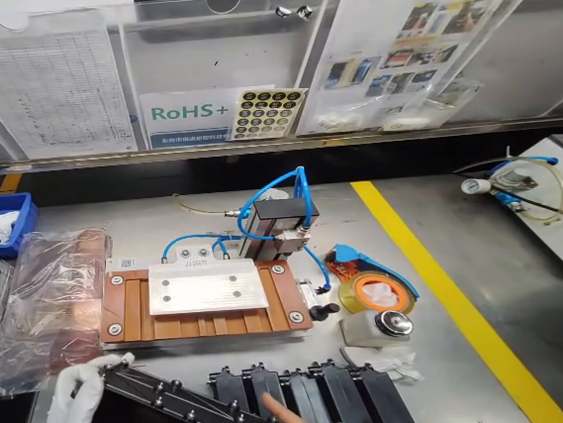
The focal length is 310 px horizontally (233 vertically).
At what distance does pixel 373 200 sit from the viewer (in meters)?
0.833

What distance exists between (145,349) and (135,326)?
0.106 meters

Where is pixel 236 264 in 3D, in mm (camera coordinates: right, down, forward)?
(-71, 111, 506)

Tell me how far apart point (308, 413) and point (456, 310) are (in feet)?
1.203

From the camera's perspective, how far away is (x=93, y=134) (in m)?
0.471

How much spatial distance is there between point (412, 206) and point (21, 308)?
2.797ft

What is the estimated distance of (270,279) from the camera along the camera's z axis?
533 millimetres

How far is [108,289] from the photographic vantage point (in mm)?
447

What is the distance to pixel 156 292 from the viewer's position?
441 mm

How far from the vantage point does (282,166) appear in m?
2.210

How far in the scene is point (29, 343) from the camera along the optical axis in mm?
371

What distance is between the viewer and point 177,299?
0.440 metres

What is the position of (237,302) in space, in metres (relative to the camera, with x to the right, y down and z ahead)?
(-0.063, 0.173, 0.464)

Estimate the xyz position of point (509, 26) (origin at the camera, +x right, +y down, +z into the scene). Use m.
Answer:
(0.443, -0.509, 0.816)

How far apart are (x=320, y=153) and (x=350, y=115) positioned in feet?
4.969

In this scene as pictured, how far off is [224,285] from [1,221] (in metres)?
0.468

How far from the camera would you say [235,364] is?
520mm
